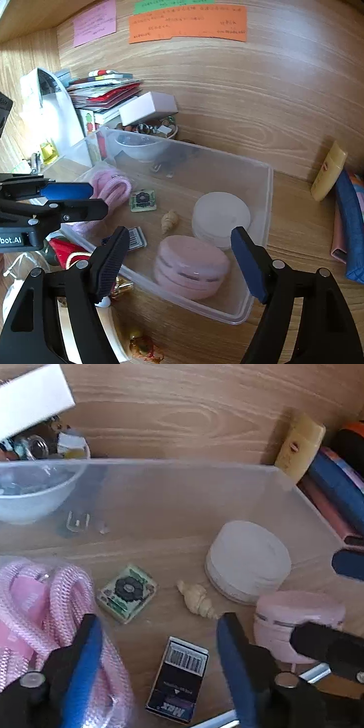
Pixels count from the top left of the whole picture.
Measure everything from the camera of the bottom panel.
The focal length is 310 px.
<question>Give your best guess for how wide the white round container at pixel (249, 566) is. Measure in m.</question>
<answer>about 0.061 m</answer>
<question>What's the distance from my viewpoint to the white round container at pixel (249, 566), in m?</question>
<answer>about 0.217 m</answer>
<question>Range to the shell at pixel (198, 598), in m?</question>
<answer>about 0.215 m</answer>
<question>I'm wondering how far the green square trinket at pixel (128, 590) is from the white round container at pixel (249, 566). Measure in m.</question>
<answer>about 0.089 m</answer>
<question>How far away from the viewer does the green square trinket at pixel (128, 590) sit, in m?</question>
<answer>about 0.193 m</answer>
